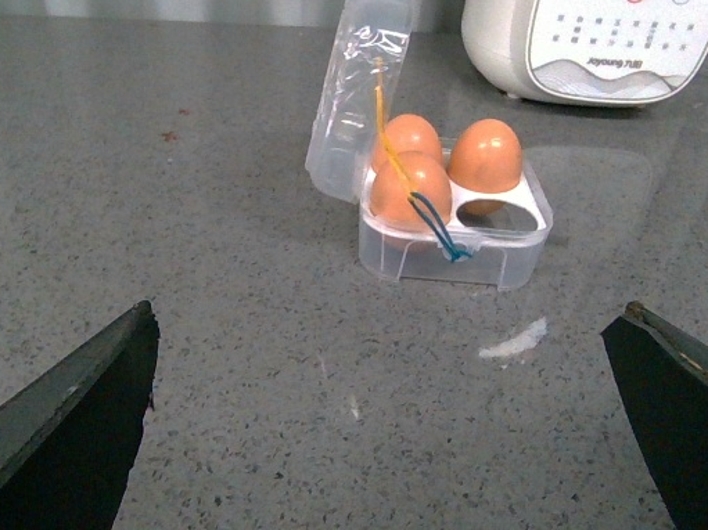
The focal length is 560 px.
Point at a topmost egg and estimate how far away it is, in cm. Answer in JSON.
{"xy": [487, 155], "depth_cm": 29.8}
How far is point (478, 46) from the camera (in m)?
0.511
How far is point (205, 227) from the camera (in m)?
0.321
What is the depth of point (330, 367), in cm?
23.6
